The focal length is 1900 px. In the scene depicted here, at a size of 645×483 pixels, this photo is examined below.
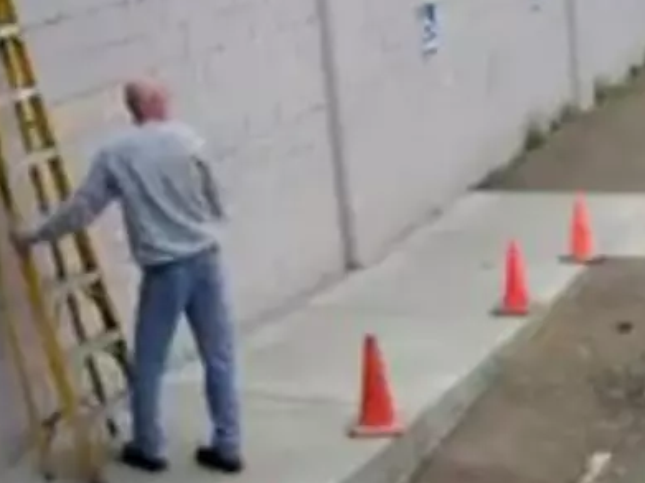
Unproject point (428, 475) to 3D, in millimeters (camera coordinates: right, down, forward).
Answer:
(454, 1009, 8200)

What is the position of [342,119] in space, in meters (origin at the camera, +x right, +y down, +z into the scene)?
(0.12, -0.74, 11.53)

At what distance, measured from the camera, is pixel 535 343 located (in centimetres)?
1015

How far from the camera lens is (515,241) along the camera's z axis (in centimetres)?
1245

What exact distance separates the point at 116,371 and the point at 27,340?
584 millimetres

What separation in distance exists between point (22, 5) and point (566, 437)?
10.1 ft

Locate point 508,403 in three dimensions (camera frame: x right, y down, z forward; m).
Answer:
(0.90, 0.78, 9.16)

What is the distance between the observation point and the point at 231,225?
32.8ft

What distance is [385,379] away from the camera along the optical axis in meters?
8.32

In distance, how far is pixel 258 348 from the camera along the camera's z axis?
979cm

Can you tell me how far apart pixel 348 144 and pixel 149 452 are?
171 inches

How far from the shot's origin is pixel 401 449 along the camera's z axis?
26.6ft

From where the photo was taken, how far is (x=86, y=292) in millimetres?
8092

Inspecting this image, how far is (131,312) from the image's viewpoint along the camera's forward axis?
8.87 m

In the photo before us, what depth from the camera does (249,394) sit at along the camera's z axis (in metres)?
8.86

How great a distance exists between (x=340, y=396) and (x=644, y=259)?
3.92 m
